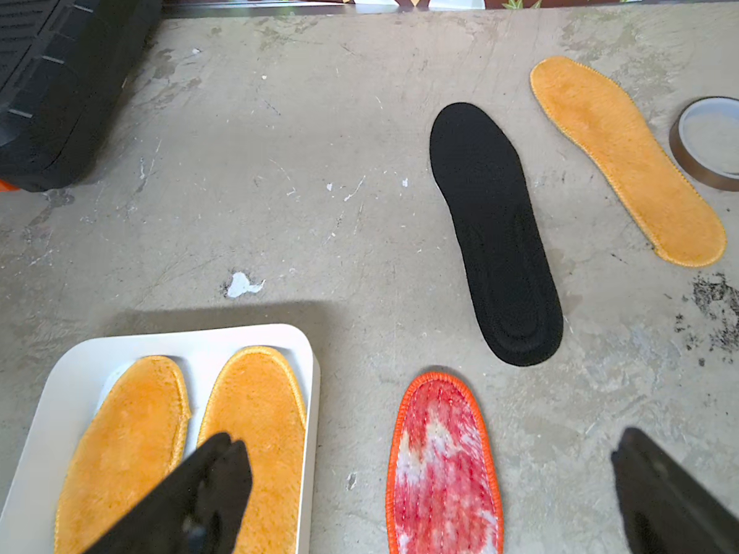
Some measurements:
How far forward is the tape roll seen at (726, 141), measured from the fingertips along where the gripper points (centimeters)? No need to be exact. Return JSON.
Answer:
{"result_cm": 31}
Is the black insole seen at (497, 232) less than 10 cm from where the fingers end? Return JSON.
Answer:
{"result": false}
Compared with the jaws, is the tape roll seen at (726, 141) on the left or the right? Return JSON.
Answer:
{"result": "right"}
